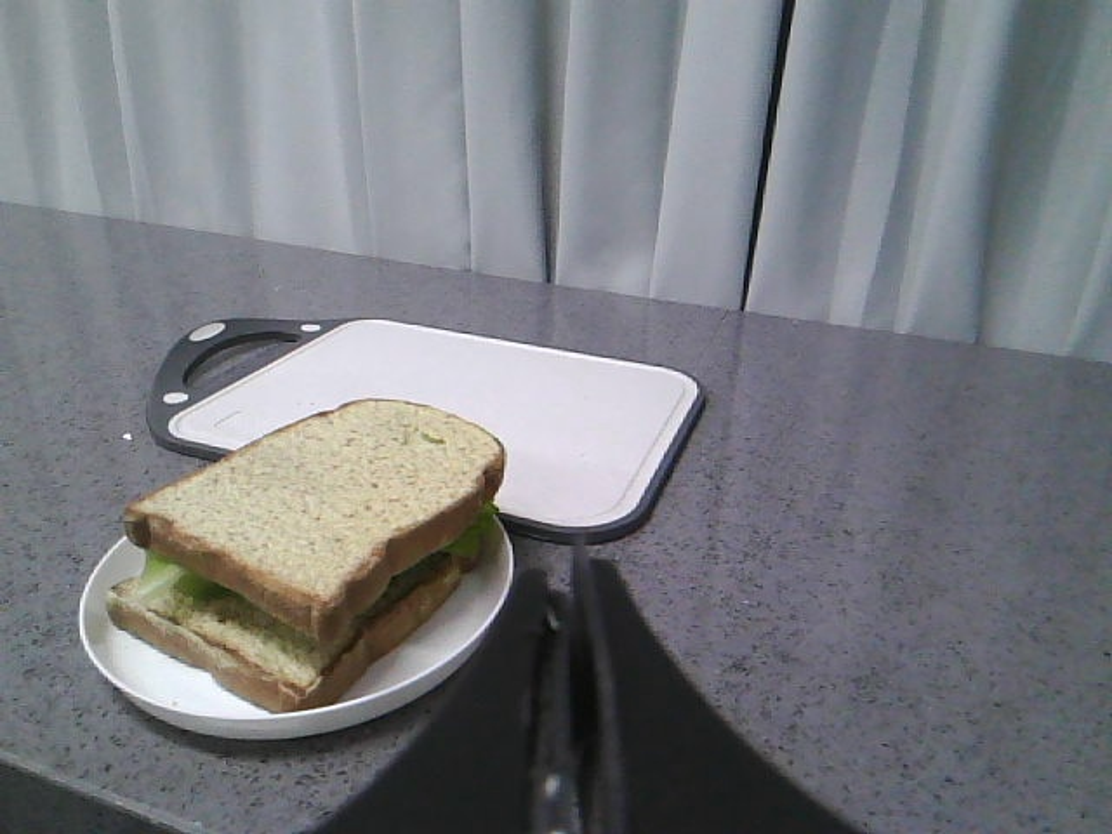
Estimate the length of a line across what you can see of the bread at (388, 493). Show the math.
Actual size ≈ 13.7 cm
Edges: (215, 580), (496, 440)
Apparent size = √((496 − 215)² + (580 − 440)²) = 314 px
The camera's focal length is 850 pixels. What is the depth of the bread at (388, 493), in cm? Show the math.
Distance = focal length × actual size / apparent size = 850 × 13.7 / 314 = 37.1 cm
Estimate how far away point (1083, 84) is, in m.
0.65
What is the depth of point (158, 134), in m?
0.95
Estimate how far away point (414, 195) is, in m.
0.87
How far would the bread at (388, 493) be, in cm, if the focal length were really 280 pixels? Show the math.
Distance = focal length × actual size / apparent size = 280 × 13.7 / 314 = 12.2 cm
